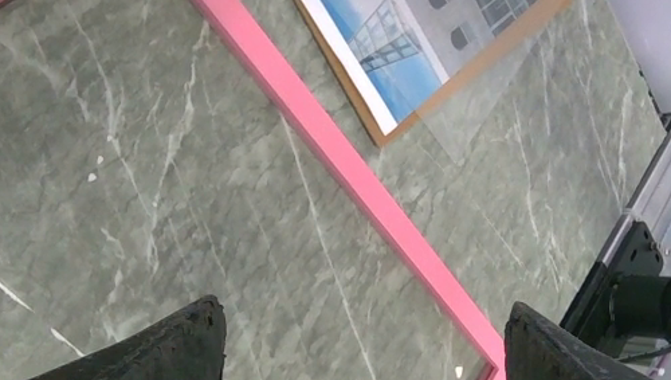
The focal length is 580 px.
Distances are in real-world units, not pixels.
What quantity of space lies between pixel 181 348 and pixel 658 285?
21.33 inches

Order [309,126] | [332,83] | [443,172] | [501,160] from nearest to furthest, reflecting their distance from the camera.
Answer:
1. [309,126]
2. [332,83]
3. [443,172]
4. [501,160]

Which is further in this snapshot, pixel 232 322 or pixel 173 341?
pixel 232 322

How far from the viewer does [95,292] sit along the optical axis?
0.320 meters

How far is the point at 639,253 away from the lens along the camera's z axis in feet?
1.977

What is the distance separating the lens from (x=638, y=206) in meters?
0.622

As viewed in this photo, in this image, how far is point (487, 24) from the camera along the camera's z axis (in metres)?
0.507

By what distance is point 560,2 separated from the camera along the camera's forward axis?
57.4cm

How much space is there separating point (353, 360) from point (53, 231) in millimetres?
207

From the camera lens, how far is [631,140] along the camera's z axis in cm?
62.8

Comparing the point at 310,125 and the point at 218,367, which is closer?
the point at 218,367

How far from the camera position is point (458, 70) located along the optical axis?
1.579 feet

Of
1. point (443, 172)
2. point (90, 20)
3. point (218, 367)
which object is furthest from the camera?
point (443, 172)

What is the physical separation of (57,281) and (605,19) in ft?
1.918

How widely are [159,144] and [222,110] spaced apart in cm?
4.5

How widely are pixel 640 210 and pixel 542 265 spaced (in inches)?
7.29

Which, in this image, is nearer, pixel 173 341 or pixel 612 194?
pixel 173 341

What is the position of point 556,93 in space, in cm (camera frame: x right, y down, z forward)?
(21.7, -9.5, 56.0)

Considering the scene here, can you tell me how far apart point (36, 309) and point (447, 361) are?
0.960ft

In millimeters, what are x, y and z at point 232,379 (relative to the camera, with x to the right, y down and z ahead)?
(-63, 117, 355)

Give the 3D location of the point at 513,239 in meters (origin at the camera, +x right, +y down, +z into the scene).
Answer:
(0.160, 0.044, 0.505)

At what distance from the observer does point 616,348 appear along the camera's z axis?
22.18 inches

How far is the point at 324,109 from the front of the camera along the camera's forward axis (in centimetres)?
41.3
